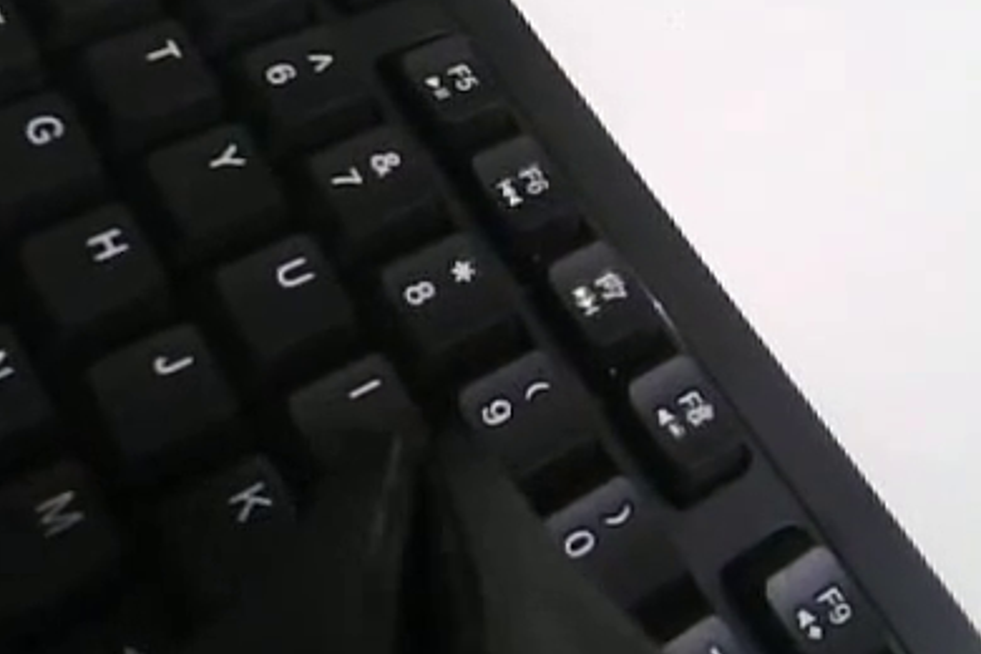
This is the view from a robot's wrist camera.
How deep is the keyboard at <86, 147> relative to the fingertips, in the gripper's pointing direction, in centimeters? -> ~5.4 cm
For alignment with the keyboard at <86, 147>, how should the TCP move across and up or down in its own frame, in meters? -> left 0.041 m, up 0.029 m
